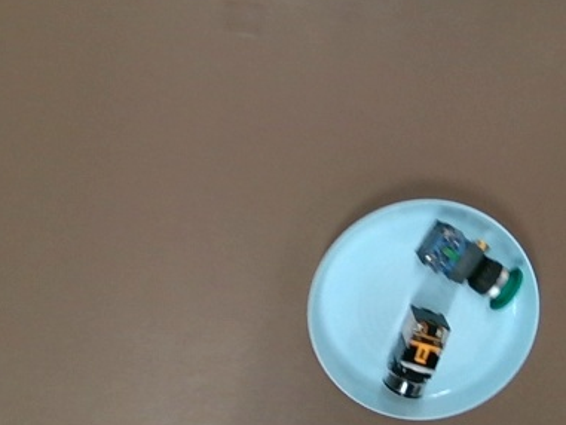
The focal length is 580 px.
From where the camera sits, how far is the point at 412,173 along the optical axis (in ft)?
1.476

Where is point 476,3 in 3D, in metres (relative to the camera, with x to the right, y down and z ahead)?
(0.144, -0.156, 0.424)

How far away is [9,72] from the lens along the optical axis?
0.455 m

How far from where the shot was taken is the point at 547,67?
428 millimetres

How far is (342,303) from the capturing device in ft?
1.538

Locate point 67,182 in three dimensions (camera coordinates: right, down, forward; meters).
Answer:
(-0.172, -0.024, 0.468)

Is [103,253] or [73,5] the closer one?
[73,5]

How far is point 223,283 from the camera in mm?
475

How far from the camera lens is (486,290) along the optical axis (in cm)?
43.3

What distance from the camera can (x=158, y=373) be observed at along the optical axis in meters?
0.493

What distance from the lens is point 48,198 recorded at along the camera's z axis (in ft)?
1.546

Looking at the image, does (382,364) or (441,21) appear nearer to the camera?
(441,21)

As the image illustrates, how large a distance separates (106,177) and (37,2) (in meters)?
0.140

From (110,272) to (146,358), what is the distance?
8.0 centimetres

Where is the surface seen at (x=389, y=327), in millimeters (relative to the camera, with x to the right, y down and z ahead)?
(89, 95, 471)

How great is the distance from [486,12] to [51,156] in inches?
13.94

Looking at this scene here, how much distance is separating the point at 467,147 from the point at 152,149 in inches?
9.71

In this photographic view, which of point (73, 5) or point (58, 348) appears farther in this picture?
point (58, 348)

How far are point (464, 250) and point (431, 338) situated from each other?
2.84 inches

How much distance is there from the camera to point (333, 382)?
48.6 centimetres

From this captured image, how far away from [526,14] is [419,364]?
10.92 inches
